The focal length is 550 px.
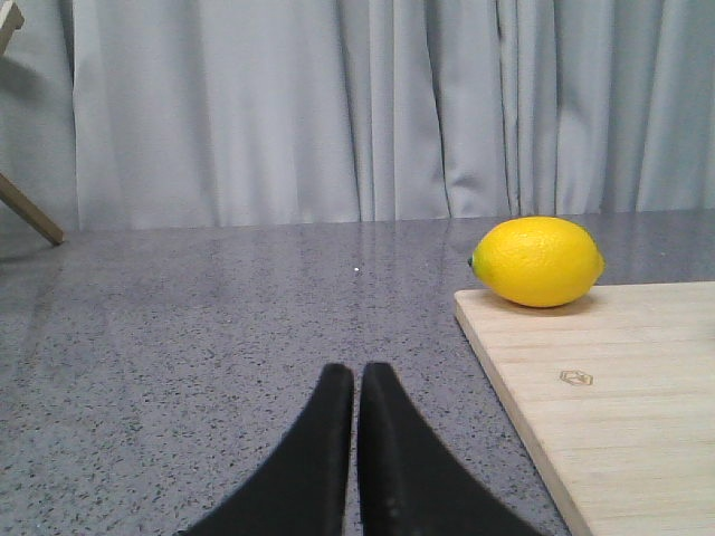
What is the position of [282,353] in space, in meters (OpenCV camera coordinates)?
(-0.053, 0.075, 0.384)

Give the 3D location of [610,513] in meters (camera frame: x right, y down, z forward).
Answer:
(0.096, 0.102, 0.212)

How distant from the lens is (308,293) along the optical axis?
49.5cm

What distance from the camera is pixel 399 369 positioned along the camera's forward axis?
1.176 ft

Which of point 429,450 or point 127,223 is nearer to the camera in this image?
point 429,450

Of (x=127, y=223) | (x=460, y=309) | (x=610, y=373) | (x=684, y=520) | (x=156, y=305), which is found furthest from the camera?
(x=127, y=223)

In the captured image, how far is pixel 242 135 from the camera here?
28.15 inches

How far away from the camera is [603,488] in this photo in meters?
0.224

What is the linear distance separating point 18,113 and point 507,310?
62.9cm

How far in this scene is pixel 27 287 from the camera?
0.530 meters

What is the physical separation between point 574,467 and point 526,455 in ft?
0.129

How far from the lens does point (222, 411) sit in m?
0.317

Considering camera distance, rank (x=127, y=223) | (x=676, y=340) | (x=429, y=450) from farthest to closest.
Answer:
(x=127, y=223) → (x=676, y=340) → (x=429, y=450)

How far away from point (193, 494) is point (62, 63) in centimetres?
60.4

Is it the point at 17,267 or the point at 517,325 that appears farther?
the point at 17,267

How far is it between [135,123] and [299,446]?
0.695m

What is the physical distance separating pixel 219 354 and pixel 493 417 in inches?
7.45

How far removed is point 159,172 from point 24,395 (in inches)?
16.49

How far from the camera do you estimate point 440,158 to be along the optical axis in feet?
2.427

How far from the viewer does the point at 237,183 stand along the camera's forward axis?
28.84 inches

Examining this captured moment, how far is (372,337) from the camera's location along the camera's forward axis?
1.322ft

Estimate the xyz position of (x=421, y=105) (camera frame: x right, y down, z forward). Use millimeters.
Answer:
(81, -179, 705)
